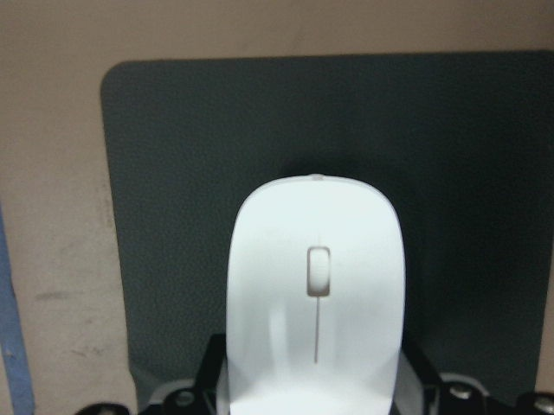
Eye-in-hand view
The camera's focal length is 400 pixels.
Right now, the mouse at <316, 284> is 4.3 centimeters from the gripper tips.
